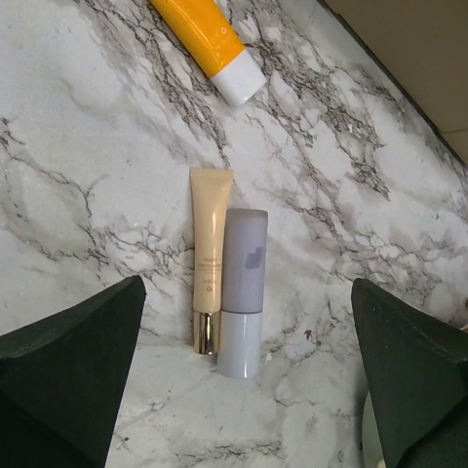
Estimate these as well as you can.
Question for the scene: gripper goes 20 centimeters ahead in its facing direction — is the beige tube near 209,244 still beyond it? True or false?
False
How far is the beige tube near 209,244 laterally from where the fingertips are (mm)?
The lateral shift required before the jaws line up with the beige tube near 209,244 is 30 millimeters left.
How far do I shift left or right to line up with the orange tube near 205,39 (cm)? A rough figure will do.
To line the gripper up with the orange tube near 205,39, it needs to move 3 centimeters left.
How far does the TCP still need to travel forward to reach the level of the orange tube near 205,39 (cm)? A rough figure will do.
In the gripper's forward direction, the gap from the tips to the orange tube near 205,39 measures 18 centimeters.
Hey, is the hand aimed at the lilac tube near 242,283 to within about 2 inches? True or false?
False
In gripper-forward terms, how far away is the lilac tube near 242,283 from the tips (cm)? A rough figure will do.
In the gripper's forward direction, the gap from the tips to the lilac tube near 242,283 measures 6 centimeters.
